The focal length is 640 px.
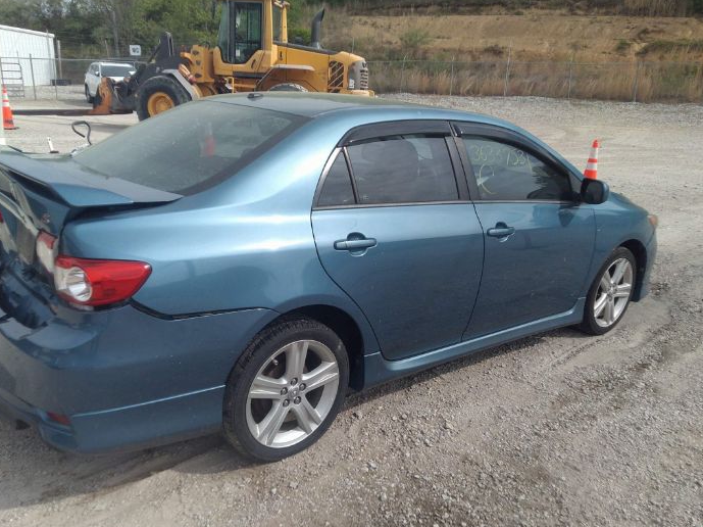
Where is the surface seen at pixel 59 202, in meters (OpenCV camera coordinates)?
(-1.15, -0.24, 2.46)

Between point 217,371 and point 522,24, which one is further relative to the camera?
point 522,24

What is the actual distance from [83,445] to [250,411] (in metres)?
0.74

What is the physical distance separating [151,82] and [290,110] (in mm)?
13741

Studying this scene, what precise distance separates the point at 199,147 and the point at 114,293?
1.10 metres

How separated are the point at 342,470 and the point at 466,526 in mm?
638

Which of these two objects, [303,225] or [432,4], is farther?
[432,4]

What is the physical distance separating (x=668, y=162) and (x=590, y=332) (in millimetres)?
11652

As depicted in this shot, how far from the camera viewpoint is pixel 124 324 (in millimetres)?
2403

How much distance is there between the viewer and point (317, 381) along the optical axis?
3.08m

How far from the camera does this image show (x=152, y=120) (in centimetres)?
384

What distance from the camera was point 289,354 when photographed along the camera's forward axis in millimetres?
2940

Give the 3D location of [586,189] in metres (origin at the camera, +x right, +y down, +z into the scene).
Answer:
(1.55, -0.49, 4.31)

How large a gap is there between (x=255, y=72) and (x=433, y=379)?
1374 cm

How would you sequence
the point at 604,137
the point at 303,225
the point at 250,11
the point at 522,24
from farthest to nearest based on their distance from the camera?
the point at 522,24
the point at 604,137
the point at 250,11
the point at 303,225

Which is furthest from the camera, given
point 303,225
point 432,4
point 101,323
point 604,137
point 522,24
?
point 432,4

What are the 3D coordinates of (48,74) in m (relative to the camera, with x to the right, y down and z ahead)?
(-18.11, -11.30, 37.74)

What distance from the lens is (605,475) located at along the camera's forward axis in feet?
10.3

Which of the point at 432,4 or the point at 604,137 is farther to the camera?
the point at 432,4

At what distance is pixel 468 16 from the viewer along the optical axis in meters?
52.0

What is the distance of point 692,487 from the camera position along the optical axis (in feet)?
10.1

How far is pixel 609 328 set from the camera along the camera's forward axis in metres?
4.92

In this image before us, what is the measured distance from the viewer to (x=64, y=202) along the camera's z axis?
2.43 metres
